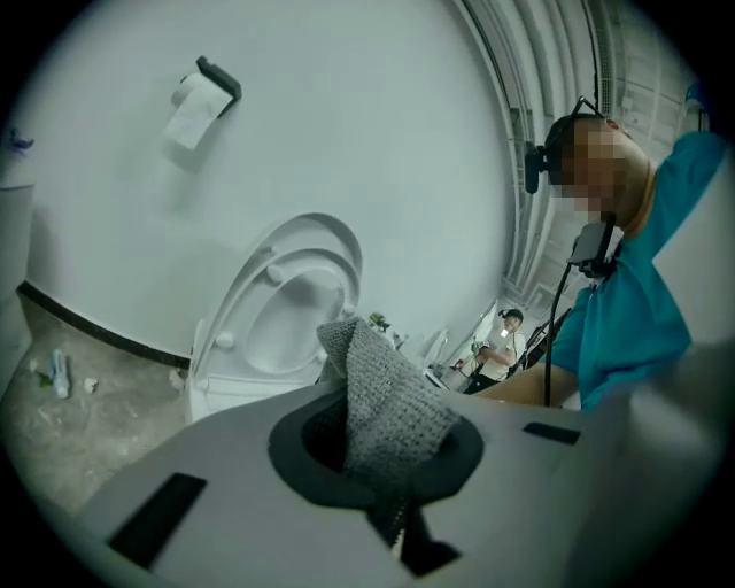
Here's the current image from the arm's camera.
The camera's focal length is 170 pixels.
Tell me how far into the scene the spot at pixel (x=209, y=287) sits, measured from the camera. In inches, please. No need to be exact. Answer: 21
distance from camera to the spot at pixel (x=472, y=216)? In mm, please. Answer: 1238
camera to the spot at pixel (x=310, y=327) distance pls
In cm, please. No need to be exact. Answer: 54
